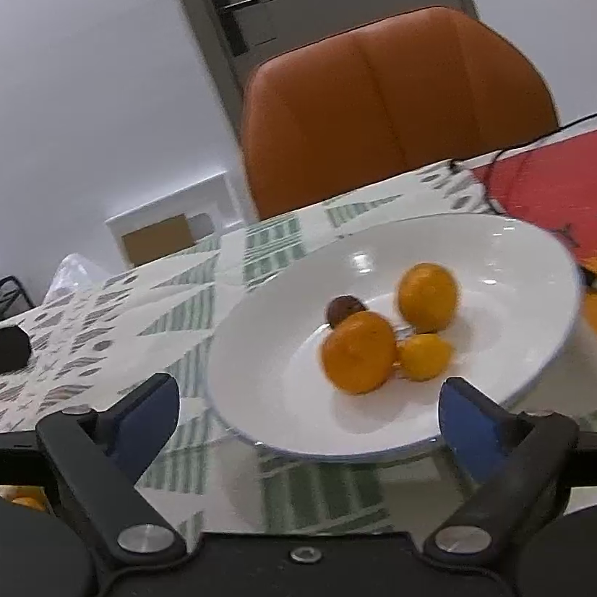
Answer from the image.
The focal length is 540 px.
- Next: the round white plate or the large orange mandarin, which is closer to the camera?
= large orange mandarin
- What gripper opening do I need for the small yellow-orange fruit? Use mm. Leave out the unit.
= 28
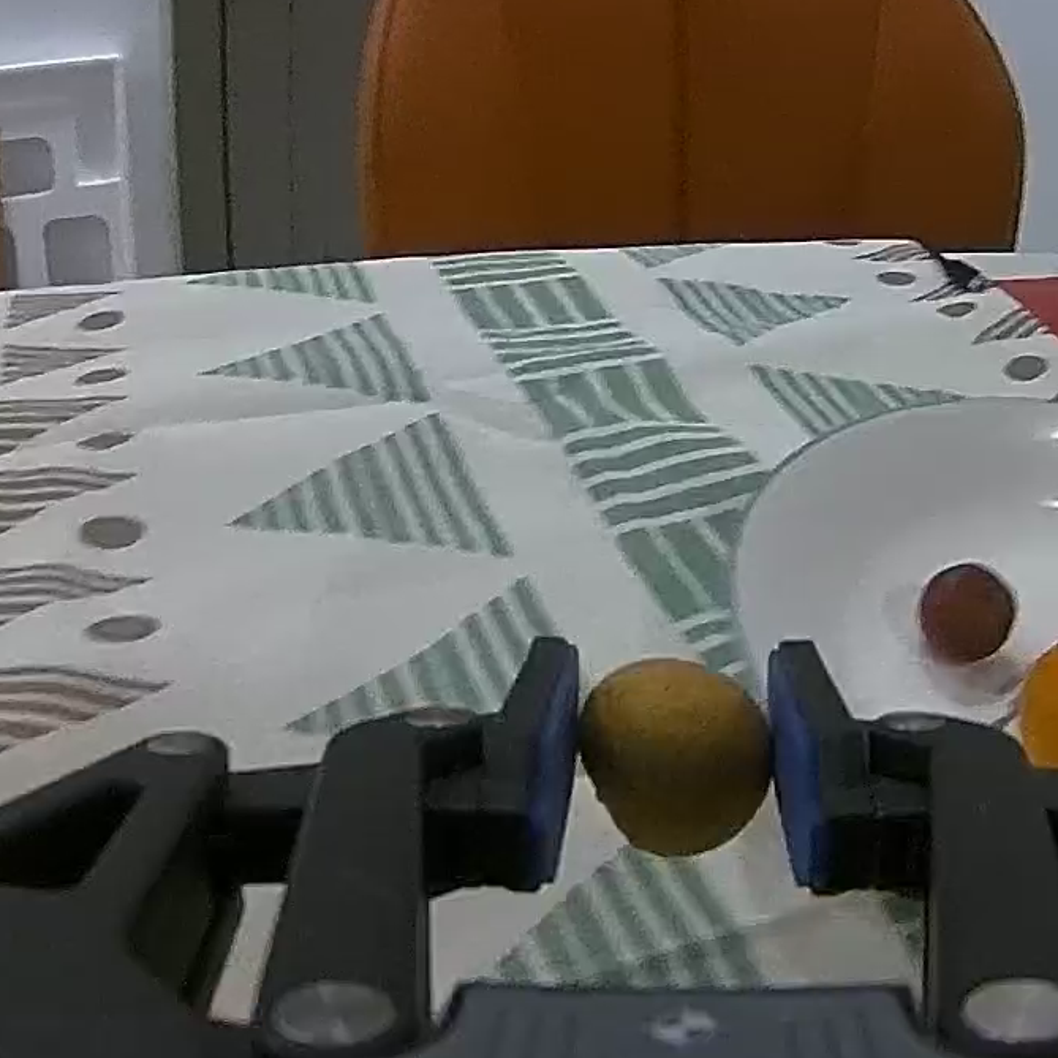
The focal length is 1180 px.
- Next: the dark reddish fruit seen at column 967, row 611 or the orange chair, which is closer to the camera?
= dark reddish fruit
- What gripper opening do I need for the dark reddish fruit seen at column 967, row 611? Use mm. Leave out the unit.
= 26
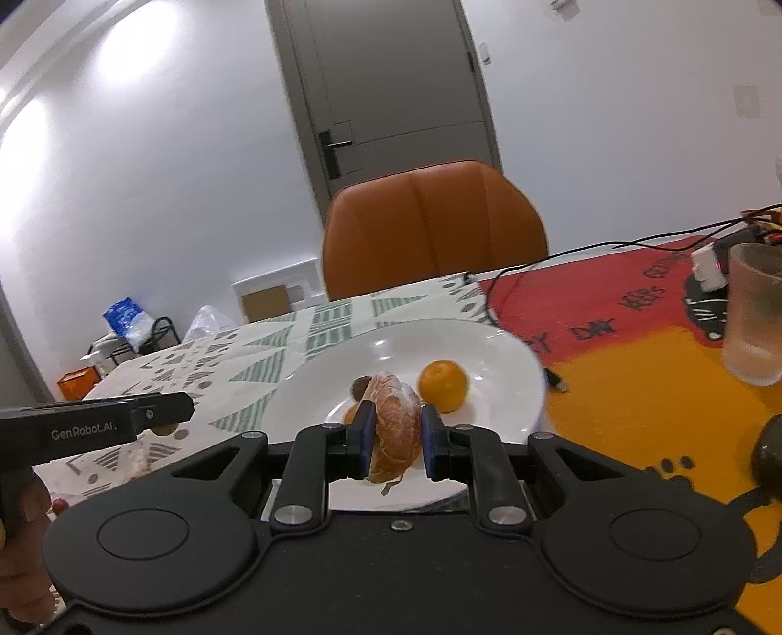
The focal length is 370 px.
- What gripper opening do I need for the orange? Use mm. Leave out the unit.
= 38
